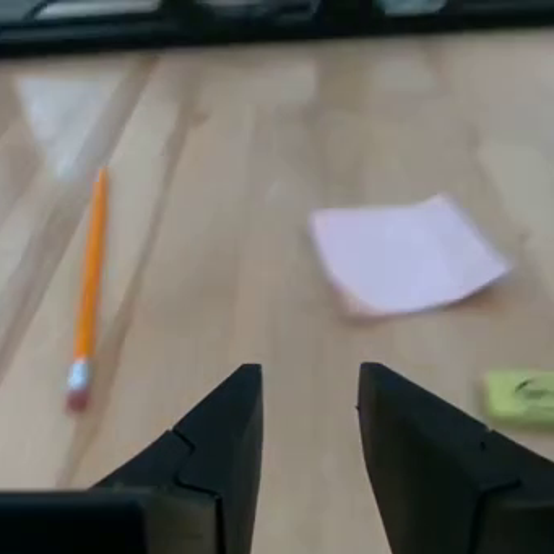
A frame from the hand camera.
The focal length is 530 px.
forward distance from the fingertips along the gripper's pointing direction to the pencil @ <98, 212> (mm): 198
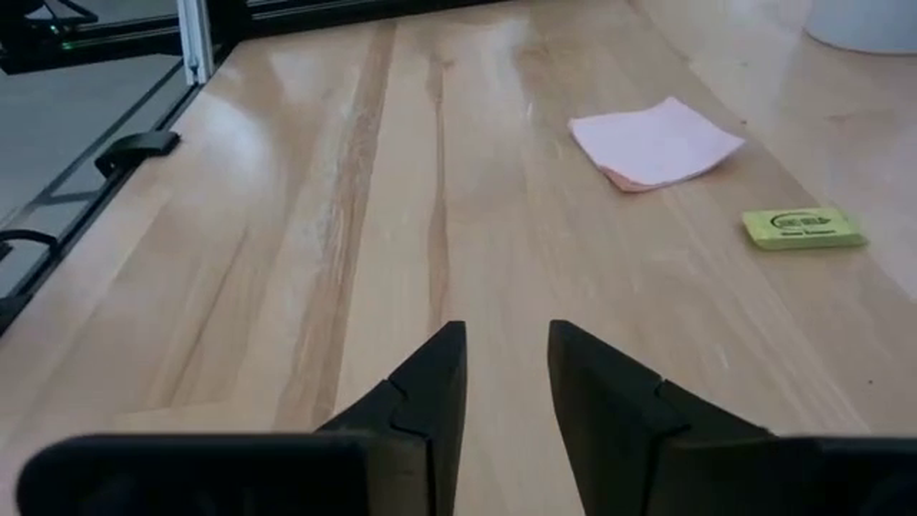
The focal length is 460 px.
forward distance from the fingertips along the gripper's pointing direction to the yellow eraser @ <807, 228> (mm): 106
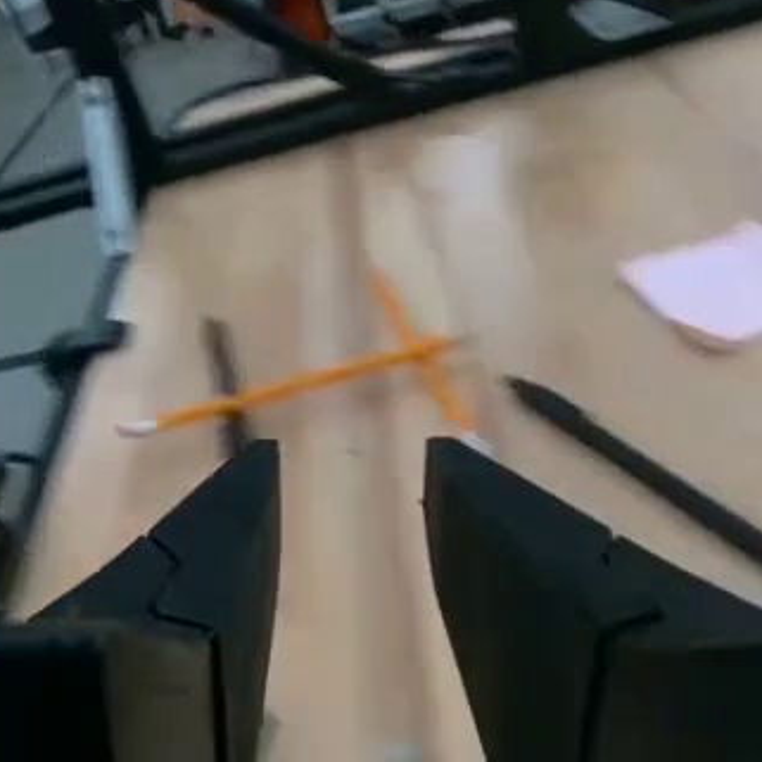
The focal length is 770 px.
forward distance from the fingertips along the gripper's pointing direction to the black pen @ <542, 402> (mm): 214
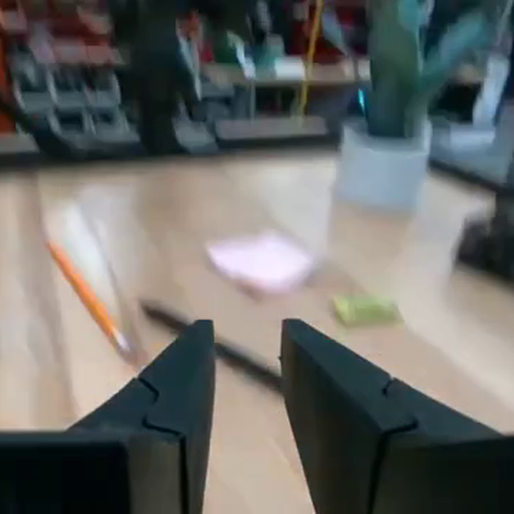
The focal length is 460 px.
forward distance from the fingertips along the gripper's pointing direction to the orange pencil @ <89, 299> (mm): 213
